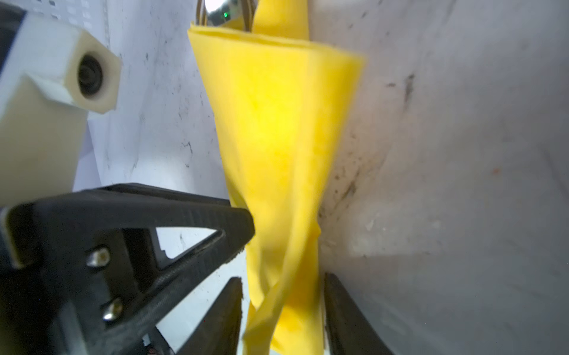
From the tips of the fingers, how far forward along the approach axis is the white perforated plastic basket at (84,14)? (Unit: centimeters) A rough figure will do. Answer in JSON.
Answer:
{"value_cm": 24}
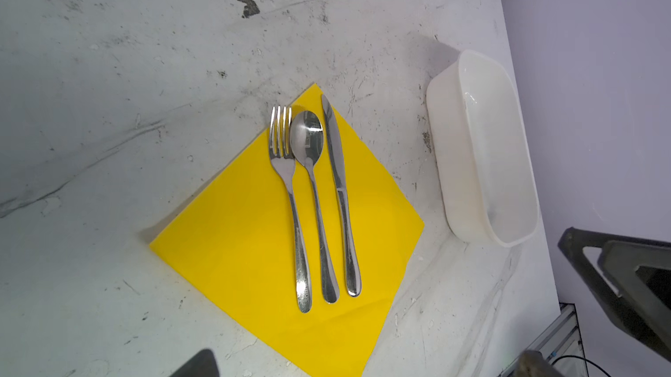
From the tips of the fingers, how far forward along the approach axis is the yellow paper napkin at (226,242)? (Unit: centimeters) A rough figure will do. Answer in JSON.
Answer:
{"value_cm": 13}
